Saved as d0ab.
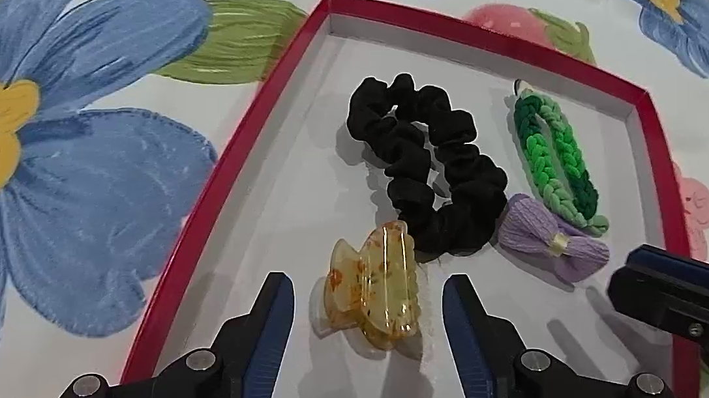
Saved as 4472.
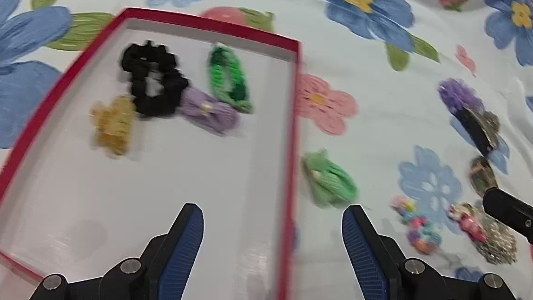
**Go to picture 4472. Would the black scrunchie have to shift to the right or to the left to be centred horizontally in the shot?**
Right.

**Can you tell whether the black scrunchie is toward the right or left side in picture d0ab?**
Right.

